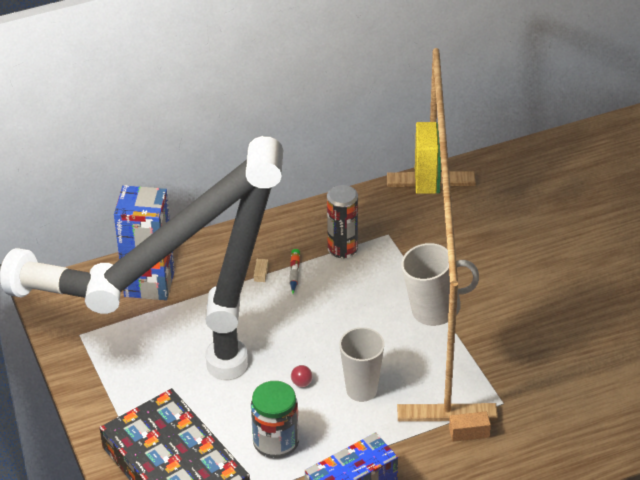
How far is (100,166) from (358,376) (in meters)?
0.69

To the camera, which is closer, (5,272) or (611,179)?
(5,272)

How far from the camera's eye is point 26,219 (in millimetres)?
3347

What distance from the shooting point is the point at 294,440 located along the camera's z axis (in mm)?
2914

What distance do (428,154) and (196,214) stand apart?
0.47m

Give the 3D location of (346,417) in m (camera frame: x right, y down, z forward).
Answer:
(0.043, 0.286, 2.985)

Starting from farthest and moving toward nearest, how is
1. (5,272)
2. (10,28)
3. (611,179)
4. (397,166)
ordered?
(397,166), (611,179), (10,28), (5,272)

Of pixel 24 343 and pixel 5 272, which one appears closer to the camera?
pixel 5 272

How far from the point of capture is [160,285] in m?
3.15

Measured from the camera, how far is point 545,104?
12.047ft

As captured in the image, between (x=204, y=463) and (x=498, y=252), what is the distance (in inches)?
27.90

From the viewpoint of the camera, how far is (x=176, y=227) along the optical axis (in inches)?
109.12

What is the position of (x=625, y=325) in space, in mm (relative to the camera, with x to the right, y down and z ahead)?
(515, 144, 3123)

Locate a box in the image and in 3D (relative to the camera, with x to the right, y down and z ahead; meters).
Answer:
(136, 226), at (-0.303, -0.022, 3.060)

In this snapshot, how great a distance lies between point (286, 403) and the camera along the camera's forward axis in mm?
2860

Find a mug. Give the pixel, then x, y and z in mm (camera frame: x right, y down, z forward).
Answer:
(432, 282), at (171, 64, 2813)

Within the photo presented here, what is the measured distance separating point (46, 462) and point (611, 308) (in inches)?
50.83

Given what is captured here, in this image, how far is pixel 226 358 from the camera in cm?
302.6

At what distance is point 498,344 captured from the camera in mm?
3096
